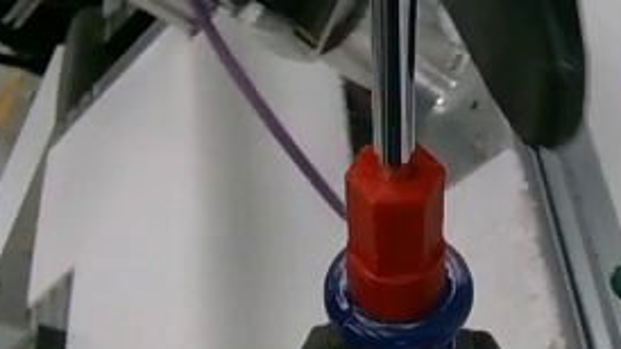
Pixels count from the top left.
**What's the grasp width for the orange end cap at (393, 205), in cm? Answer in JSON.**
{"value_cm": 1.2}

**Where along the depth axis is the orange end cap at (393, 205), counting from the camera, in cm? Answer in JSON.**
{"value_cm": 11.3}

